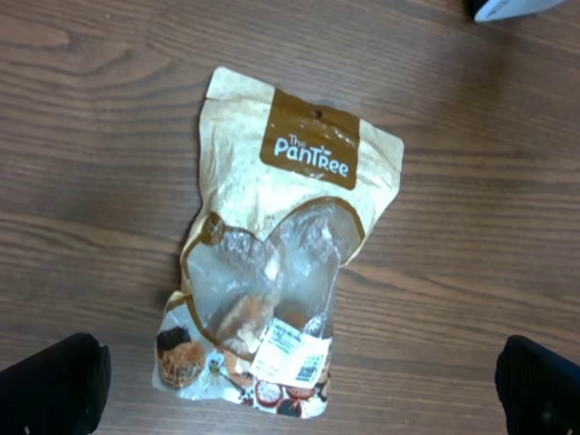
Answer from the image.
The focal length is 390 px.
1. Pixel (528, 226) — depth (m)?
0.346 metres
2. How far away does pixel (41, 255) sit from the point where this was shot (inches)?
10.2 inches
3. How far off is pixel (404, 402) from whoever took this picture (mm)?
326 millimetres
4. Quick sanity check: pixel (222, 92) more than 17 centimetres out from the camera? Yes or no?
Yes
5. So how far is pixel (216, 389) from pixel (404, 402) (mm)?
164 millimetres
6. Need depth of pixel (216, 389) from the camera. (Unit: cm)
25.9 centimetres
